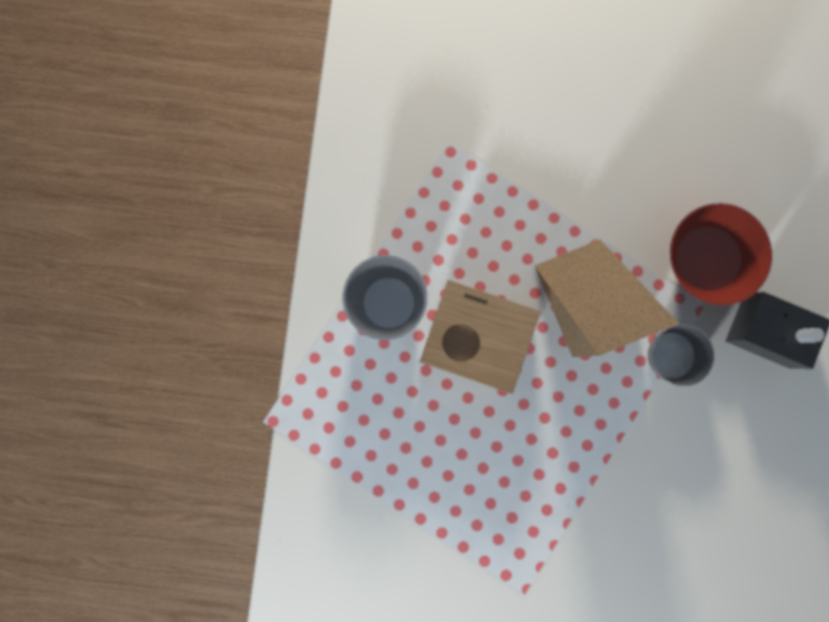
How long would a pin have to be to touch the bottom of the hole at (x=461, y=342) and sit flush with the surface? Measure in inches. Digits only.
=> 0.6
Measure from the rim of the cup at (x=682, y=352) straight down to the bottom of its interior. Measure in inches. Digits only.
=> 2.0
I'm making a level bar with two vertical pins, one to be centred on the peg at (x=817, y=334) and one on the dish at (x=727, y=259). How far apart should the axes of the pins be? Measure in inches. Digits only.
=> 4.9
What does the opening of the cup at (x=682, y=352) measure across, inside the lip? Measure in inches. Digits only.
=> 2.6
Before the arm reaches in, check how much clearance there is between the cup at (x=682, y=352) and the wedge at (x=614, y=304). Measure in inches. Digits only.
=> 0.5
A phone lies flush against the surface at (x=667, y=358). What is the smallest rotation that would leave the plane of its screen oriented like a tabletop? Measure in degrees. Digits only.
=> 0
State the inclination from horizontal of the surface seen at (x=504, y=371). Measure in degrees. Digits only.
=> 0
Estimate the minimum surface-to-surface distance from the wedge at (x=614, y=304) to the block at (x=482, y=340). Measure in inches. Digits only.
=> 0.9
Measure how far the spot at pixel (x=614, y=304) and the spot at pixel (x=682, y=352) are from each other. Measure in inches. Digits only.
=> 6.1
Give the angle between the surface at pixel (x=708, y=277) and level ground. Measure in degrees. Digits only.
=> 0
